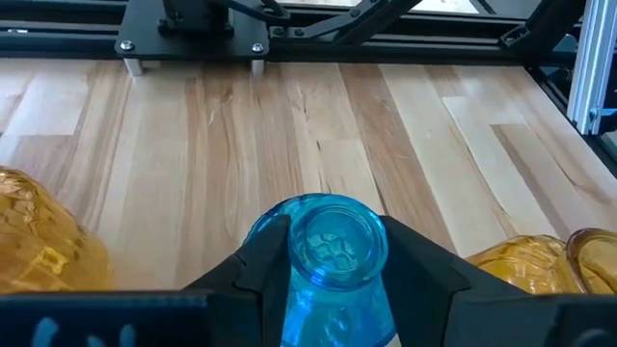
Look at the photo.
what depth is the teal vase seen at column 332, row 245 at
around 9.1 centimeters

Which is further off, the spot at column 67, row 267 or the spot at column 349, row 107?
the spot at column 349, row 107

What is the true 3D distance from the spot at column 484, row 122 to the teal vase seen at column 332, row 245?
around 26.8 centimeters

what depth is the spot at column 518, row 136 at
around 29.1 centimeters

